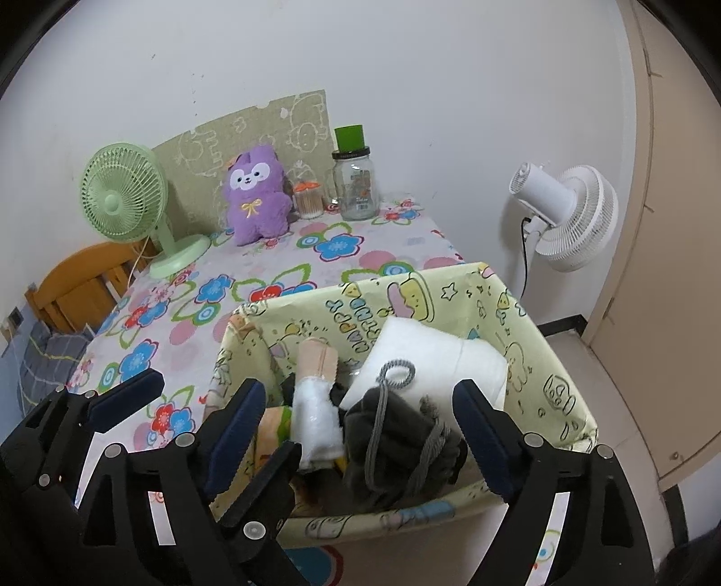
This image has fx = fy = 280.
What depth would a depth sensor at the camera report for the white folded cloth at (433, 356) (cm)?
15.8 cm
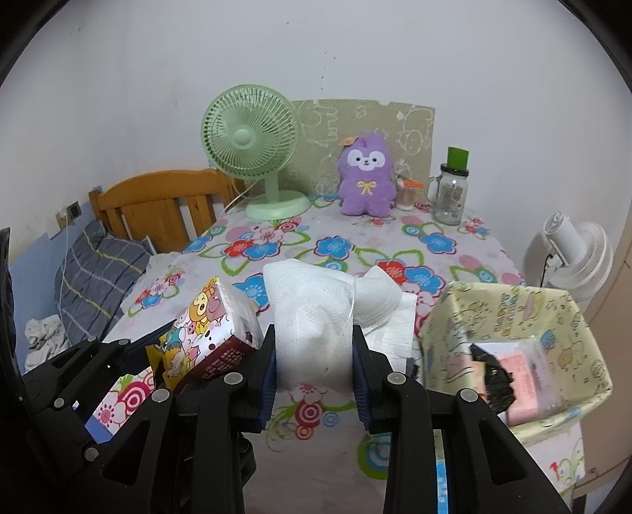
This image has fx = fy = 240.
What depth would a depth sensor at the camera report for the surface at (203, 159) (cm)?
69.0 cm
